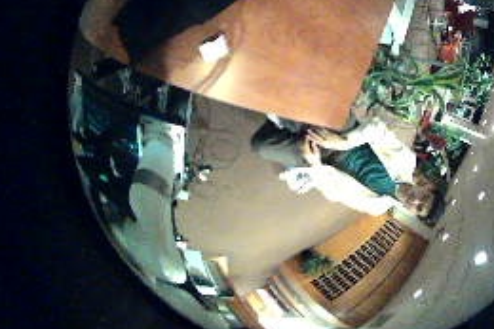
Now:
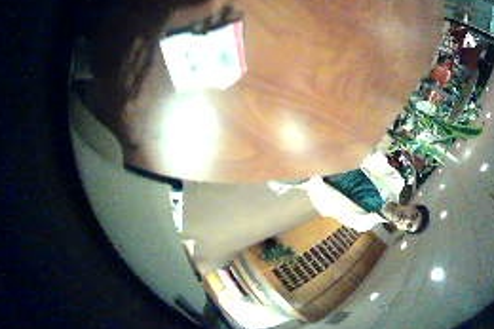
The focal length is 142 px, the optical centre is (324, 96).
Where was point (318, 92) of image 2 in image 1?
[251, 36]
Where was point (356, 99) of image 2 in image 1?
[287, 44]
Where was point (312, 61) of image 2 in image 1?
[243, 21]
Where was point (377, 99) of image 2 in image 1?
[314, 47]
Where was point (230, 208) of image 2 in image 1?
[257, 216]
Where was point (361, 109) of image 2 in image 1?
[298, 53]
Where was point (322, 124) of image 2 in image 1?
[263, 59]
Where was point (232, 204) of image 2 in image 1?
[259, 212]
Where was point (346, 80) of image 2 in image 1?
[270, 30]
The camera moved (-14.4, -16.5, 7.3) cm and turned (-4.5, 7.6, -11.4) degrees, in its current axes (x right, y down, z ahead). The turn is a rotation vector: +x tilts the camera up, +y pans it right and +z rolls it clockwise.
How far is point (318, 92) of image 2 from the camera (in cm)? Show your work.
Match in image 1: (251, 36)
Lens distortion: too large to triangulate
Depth by eye ≈ 15.2 cm
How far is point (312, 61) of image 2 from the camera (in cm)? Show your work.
Match in image 1: (243, 21)
Lens distortion: too large to triangulate
Depth by eye ≈ 12.8 cm
